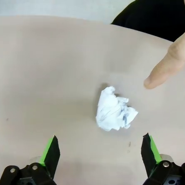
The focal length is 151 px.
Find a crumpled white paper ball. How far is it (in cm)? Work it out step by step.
Location: (114, 109)
Opposite edges: (98, 102), (130, 122)
Apparent span = sqrt((130 - 98)**2 + (122 - 102)**2) = 38 px
Actual span ~ 4.9 cm
Distance from the camera = focal length * actual span / apparent span = 151 * 4.9 / 38 = 19.5 cm
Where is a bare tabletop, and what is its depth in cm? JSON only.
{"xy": [23, 73], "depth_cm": 18.4}
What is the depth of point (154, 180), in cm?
7.6
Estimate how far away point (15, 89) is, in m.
0.187
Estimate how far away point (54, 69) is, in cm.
18.9
